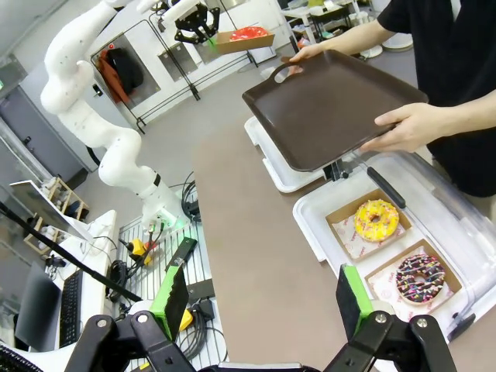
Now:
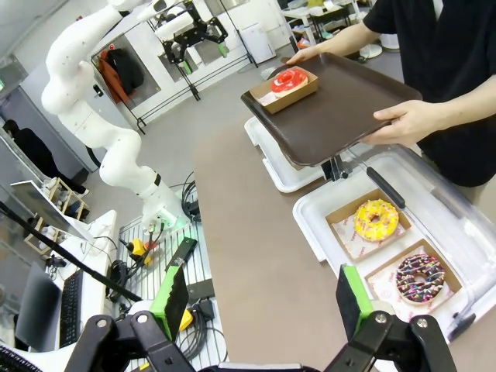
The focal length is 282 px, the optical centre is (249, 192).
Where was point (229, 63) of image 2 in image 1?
[228, 62]
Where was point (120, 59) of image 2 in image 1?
[120, 58]
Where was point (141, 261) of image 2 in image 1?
[141, 261]
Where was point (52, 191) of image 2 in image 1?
[51, 191]
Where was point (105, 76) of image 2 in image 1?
[105, 75]
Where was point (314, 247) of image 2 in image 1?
[314, 247]
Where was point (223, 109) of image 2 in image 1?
[223, 109]
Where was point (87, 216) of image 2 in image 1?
[86, 216]
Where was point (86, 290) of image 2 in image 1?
[86, 290]
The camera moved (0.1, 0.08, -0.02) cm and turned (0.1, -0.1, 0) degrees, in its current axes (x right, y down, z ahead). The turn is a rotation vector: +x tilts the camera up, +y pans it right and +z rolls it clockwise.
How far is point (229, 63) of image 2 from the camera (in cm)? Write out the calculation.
In image 1: (228, 62)
Lens distortion: too large to triangulate
Estimated depth ≈ 403.1 cm
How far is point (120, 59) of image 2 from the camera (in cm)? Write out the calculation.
In image 1: (120, 58)
Lens distortion: too large to triangulate
Estimated depth ≈ 348.9 cm
